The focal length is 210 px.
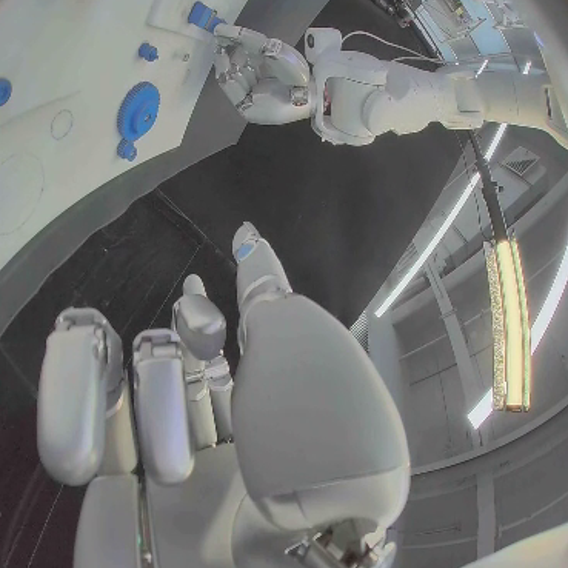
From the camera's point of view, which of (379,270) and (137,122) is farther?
(379,270)

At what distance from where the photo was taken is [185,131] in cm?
33.4

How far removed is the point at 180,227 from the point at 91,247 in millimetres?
433

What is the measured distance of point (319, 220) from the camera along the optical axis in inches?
44.65

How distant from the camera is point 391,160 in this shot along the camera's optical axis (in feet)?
3.420

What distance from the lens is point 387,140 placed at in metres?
0.990

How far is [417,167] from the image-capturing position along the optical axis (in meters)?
1.077

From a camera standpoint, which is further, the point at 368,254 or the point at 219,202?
the point at 368,254

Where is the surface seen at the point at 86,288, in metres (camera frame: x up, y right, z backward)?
(0.012, -0.686, -0.521)

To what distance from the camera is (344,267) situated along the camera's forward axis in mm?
1275

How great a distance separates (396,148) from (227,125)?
3.151 feet

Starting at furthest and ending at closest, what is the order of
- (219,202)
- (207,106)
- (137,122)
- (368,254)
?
(368,254) > (219,202) > (207,106) > (137,122)

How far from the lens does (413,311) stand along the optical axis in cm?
274.5

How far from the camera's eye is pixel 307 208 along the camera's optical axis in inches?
43.05

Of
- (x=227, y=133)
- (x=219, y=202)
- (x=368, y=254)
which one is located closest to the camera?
(x=227, y=133)

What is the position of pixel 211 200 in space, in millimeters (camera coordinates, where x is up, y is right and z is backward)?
(346, -356, -992)

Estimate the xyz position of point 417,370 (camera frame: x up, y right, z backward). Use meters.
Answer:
(-0.895, 1.920, -2.527)

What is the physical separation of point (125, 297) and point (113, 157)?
600mm

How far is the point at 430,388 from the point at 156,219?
10.873 feet

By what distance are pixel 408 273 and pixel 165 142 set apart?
263.0 centimetres

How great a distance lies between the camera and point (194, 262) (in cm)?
92.0

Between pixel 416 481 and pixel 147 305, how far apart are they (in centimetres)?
213.2

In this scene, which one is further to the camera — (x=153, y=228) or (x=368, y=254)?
(x=368, y=254)
